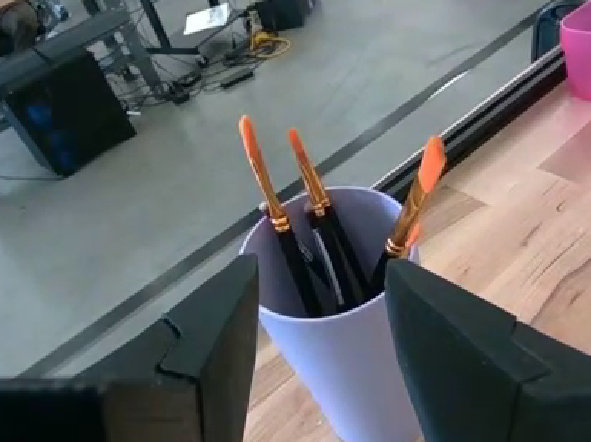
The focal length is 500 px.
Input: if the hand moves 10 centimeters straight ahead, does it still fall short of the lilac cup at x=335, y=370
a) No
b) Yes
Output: a
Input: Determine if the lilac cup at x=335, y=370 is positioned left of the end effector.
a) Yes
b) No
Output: b
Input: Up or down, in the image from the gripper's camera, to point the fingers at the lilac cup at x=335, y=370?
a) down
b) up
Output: a
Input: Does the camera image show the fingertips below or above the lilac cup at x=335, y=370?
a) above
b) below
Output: a
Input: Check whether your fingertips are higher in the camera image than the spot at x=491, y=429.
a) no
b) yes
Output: b
